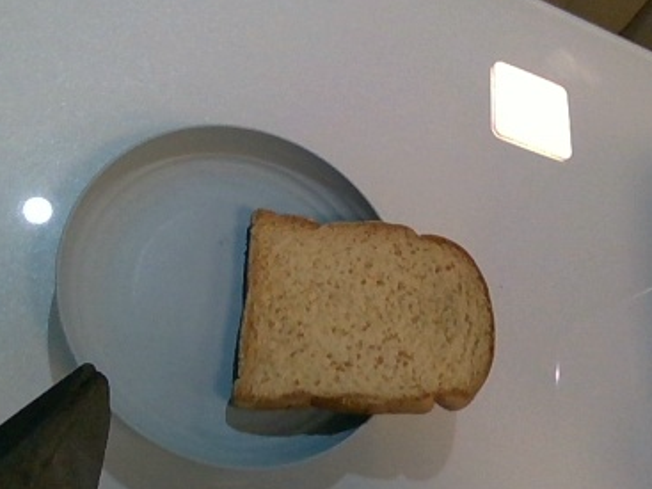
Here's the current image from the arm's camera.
Query: Pick the nearer of the spot at (x=162, y=345) and the spot at (x=421, y=47).
Result: the spot at (x=162, y=345)
Query: Is the spot at (x=224, y=191) more remote from the camera than the spot at (x=628, y=331)? Return a boolean.
Result: false
Query: Please report the distance between the lens and the spot at (x=345, y=431).
Result: 14.7 inches
Query: How much distance separates the camera from the spot at (x=123, y=208)?
Result: 15.4 inches
Query: How far away does the spot at (x=480, y=326) sit from the point where this was shot?
Result: 15.6 inches
Query: how far is the spot at (x=345, y=431) from the spot at (x=224, y=191) in real life
Result: 6.1 inches
